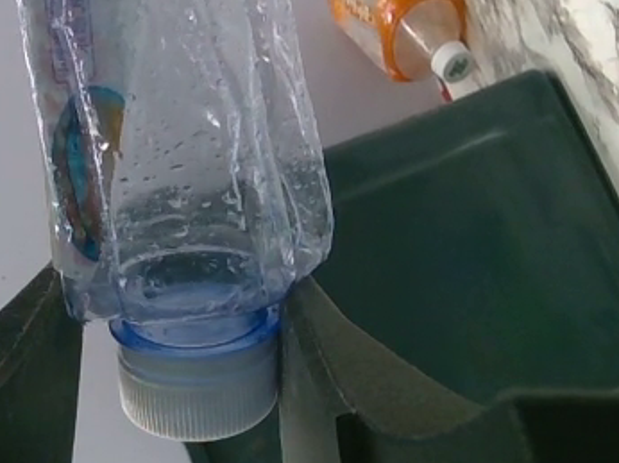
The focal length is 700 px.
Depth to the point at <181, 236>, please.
0.108 m
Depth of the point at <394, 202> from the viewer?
0.487 m
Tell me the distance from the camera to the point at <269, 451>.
0.464 m
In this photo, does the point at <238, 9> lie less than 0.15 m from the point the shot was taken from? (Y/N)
Y
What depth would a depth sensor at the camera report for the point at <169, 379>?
0.115 m
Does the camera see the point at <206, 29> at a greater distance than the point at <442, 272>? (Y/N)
N
